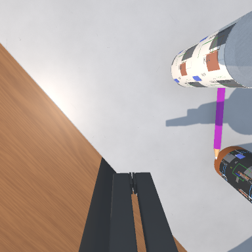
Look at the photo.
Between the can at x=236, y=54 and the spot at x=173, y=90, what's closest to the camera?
the can at x=236, y=54
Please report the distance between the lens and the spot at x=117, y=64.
9.6 inches
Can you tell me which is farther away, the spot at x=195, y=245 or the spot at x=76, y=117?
the spot at x=195, y=245
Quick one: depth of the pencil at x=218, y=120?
10.2 inches
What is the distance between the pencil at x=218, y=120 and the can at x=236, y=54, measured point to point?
6.2 inches
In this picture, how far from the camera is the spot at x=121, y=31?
9.2 inches
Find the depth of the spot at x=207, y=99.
10.2 inches
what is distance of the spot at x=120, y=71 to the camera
9.7 inches
